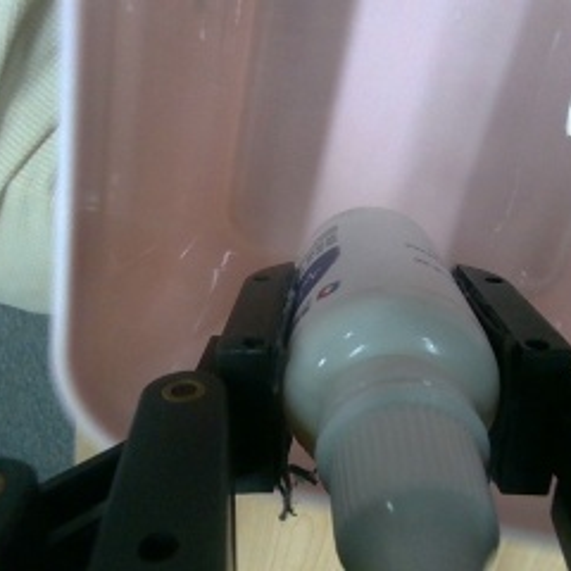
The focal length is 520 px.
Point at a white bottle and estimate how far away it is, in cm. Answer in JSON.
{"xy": [393, 374], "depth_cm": 6.8}
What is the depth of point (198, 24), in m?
0.177
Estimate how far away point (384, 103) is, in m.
0.196
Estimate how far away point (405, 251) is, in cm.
9.3
